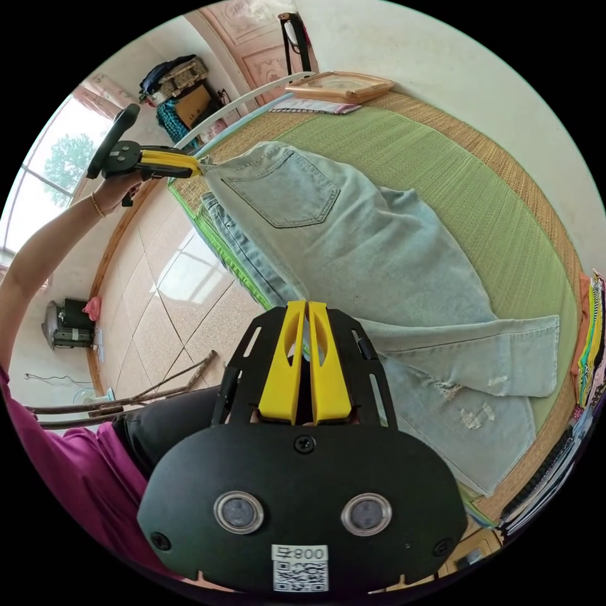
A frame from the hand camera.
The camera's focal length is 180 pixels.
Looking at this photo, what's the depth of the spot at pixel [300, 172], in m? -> about 0.307 metres
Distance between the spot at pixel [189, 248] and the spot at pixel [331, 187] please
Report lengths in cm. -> about 123.8 centimetres
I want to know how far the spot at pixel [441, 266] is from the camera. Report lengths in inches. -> about 9.6 inches
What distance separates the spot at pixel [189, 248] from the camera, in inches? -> about 43.6 inches
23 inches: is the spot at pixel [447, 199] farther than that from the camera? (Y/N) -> N
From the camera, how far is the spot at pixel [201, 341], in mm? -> about 956 millimetres
